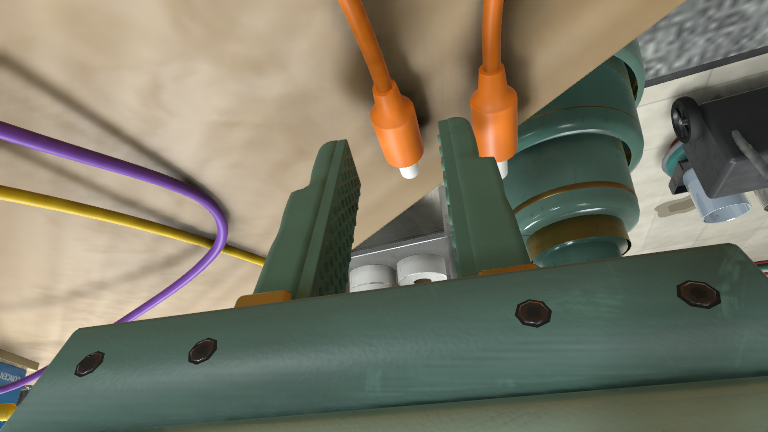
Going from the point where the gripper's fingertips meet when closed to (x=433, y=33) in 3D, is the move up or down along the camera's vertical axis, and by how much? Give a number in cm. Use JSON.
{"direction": "up", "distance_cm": 3.5}

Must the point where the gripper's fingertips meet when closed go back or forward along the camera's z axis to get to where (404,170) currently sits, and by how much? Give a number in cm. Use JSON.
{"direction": "forward", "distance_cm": 2.5}

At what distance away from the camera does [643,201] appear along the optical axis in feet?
6.830

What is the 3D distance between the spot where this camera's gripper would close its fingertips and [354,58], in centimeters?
3.5

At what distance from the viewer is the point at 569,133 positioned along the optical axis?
0.535 meters

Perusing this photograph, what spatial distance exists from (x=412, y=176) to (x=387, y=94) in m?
0.049

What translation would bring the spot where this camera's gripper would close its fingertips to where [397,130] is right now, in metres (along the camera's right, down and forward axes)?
(0.000, -0.008, -0.004)

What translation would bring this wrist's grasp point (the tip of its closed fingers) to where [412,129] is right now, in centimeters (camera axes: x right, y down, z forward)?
(0.5, -0.9, 0.0)

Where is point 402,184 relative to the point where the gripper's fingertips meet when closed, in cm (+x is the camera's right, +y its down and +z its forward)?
(0.4, 0.7, 5.6)

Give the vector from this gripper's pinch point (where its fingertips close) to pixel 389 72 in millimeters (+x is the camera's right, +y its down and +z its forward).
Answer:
(-3, -27, -7)

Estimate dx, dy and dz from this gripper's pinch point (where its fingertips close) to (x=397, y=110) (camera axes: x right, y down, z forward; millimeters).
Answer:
(0, -14, -8)

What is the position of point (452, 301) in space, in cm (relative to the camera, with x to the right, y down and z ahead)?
(1.0, 1.3, 6.3)

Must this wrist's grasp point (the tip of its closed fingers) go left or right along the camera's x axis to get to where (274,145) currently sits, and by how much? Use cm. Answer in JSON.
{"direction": "left", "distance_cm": 5.0}

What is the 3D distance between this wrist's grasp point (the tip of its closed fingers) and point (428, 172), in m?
0.051

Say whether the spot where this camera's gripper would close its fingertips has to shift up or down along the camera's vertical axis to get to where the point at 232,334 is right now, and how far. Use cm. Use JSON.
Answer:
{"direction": "down", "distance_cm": 4.1}

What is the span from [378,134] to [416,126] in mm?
14

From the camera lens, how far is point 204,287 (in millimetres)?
314

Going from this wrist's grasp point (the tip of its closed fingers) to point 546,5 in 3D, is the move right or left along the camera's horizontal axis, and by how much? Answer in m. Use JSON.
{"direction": "right", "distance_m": 0.043}

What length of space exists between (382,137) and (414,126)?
0.040 feet

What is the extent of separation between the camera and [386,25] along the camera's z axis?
0.128 metres
